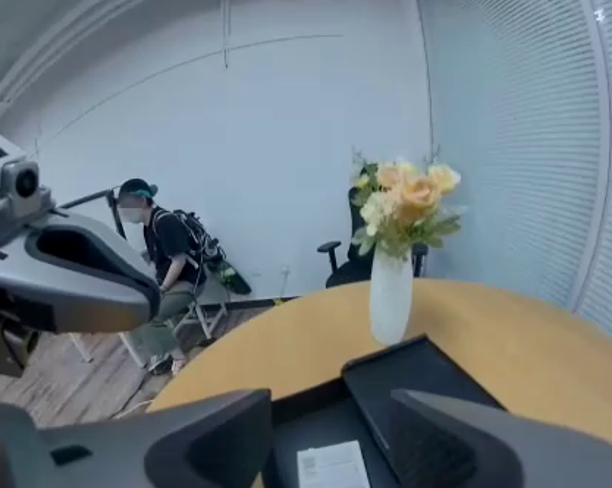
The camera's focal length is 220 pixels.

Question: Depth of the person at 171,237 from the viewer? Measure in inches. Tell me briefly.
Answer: Its depth is about 48.4 inches.

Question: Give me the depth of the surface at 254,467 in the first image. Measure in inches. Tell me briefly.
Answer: It's roughly 2.5 inches from the lens.

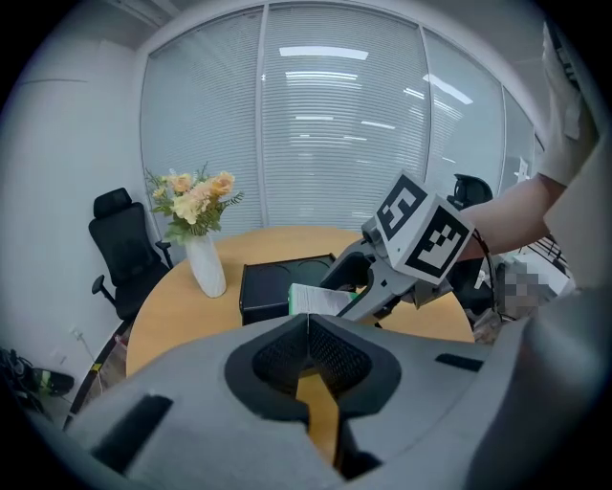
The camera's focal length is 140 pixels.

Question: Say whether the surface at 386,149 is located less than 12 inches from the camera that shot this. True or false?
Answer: False.

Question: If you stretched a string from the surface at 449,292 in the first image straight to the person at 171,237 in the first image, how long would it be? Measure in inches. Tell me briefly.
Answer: 55.0 inches or so.

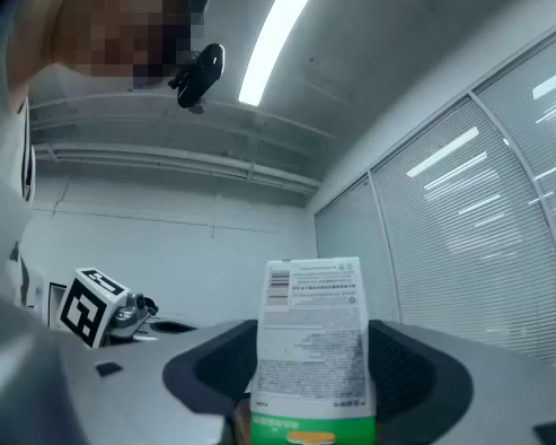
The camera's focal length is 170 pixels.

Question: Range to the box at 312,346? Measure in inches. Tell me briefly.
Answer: Approximately 3.3 inches.

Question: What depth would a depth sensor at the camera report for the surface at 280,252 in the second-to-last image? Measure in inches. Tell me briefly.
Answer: Roughly 22.7 inches.

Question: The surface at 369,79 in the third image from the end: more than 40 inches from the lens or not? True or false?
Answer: True.

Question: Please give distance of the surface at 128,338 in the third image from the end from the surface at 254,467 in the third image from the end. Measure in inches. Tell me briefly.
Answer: Around 66.8 inches.

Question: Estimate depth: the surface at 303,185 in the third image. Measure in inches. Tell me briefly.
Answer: Maybe 100.2 inches.

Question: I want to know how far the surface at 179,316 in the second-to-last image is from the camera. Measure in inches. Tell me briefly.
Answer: It's about 10.8 inches away.

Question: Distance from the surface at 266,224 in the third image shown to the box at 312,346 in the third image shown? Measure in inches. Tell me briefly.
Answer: Around 98.2 inches.

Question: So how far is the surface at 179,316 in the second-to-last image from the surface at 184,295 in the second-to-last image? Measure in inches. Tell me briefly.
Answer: Around 3.3 inches, point to point.

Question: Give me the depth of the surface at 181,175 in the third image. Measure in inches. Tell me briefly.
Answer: Depth: 93.6 inches.

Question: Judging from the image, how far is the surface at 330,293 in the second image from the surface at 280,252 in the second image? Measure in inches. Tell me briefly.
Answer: Just about 15.1 inches.

